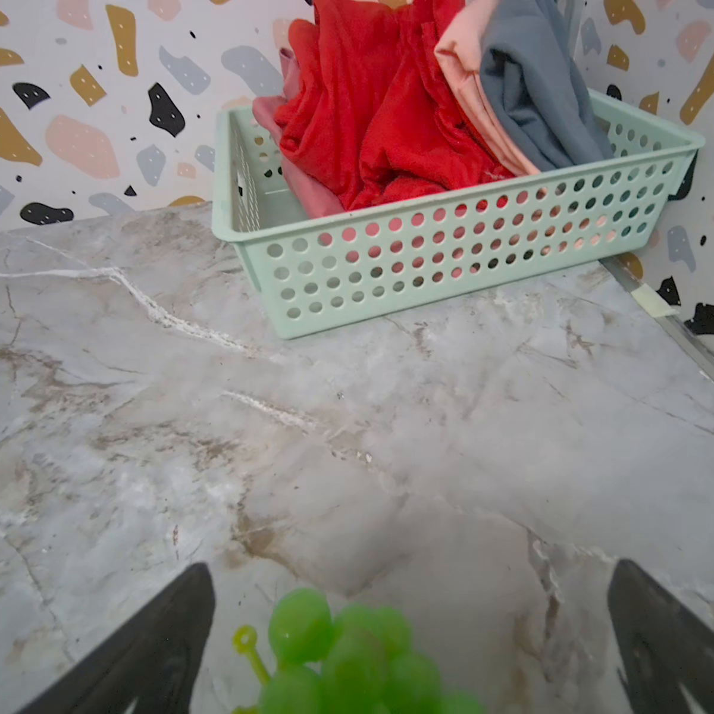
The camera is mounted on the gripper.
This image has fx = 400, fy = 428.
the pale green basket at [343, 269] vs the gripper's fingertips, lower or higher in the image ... higher
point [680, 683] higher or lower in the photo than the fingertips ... lower
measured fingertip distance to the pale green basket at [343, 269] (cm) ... 19.3
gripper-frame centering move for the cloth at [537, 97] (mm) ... right 86, then up 110
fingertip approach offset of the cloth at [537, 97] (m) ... 0.244
